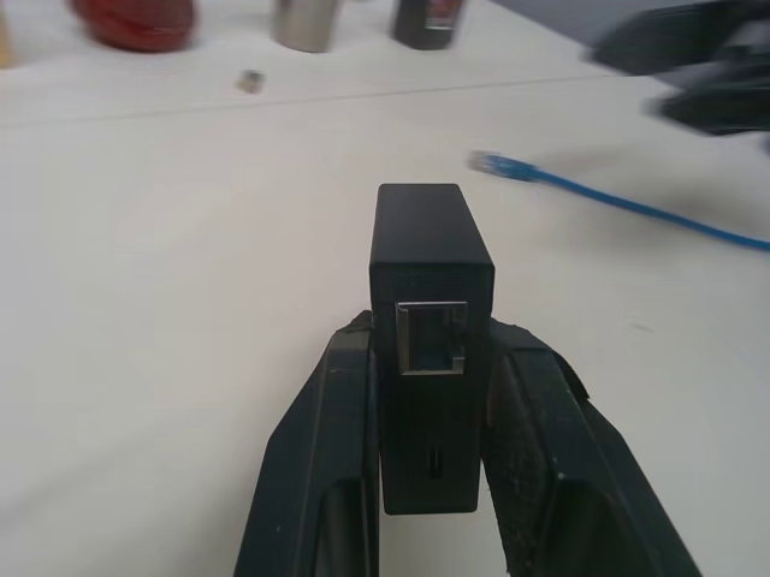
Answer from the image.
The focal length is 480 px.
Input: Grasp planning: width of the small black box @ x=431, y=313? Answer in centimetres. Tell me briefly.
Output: The small black box @ x=431, y=313 is approximately 1.9 cm in width.
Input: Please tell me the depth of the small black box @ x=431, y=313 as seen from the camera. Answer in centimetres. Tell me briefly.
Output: The camera is separated from the small black box @ x=431, y=313 by 7.7 cm.
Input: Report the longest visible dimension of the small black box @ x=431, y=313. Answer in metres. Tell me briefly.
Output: Measured end to end, the small black box @ x=431, y=313 is approximately 0.069 m.
